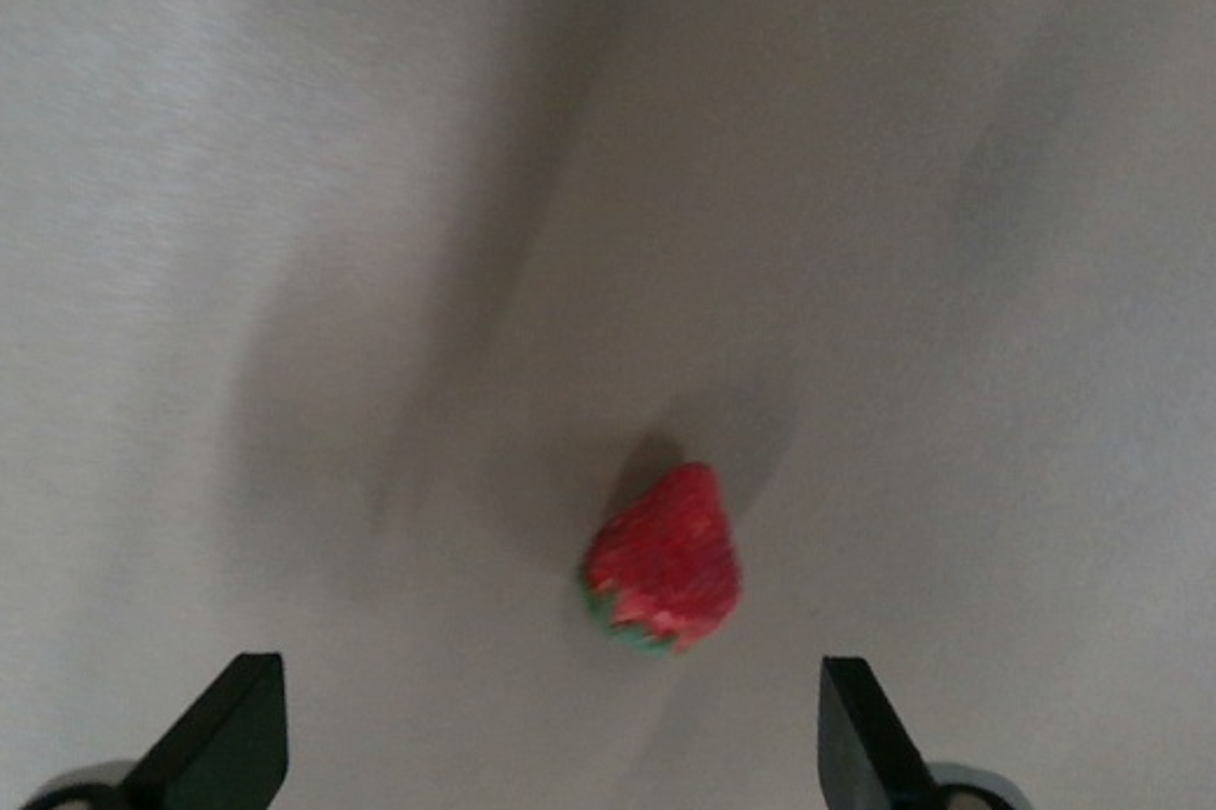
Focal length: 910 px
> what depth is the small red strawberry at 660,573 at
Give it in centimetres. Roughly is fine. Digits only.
18
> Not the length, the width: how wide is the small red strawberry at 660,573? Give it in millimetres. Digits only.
33
